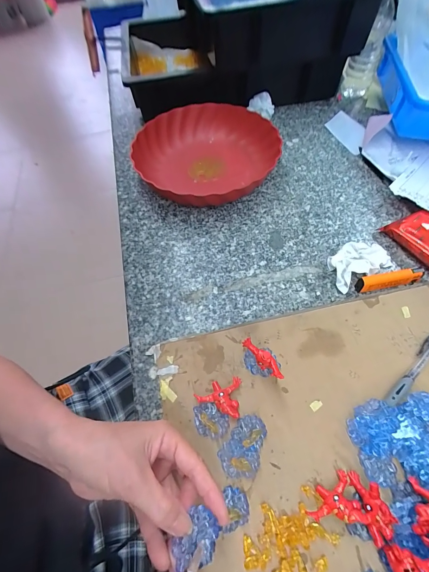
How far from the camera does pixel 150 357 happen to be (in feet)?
1.10

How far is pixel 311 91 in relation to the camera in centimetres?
59.0

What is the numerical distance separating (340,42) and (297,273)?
1.407 ft

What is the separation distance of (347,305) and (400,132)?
1.112 ft

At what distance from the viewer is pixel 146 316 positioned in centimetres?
36.6

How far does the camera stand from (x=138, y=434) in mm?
230

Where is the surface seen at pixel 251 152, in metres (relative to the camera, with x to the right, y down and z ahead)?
(0.070, -0.253, 0.538)

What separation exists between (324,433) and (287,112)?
1.992 feet

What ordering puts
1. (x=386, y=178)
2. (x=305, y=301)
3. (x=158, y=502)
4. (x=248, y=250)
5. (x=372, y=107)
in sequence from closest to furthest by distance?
(x=158, y=502)
(x=305, y=301)
(x=248, y=250)
(x=386, y=178)
(x=372, y=107)

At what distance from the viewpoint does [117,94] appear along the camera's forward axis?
67.9 cm

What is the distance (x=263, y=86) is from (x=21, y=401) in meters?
0.65

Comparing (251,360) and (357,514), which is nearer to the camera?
(357,514)

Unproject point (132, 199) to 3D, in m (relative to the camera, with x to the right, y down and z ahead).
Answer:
(-0.140, -0.146, 0.481)

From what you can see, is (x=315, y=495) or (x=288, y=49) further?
(x=288, y=49)

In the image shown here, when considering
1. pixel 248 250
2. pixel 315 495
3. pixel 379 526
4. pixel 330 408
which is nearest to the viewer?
pixel 379 526

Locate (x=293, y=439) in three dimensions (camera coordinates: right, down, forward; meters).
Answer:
(0.078, 0.152, 0.279)

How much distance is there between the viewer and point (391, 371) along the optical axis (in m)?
0.31

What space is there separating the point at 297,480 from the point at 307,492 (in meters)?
0.01

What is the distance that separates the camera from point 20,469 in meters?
0.26

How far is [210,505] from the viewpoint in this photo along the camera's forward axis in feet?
0.69

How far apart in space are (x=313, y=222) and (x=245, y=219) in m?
0.10

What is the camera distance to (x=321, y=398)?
29.8 centimetres

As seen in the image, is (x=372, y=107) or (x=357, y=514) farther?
(x=372, y=107)
